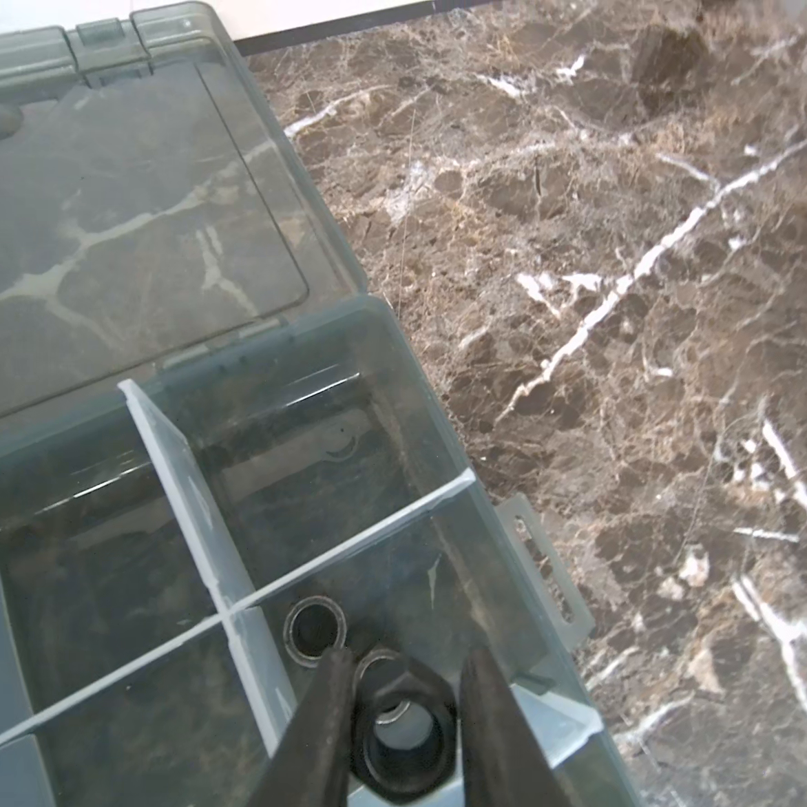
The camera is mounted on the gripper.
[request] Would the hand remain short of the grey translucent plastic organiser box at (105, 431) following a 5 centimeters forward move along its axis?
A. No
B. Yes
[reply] B
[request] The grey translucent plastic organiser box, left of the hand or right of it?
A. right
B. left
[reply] B
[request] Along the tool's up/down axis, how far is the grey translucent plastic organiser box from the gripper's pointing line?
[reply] Up: 1.8 centimeters
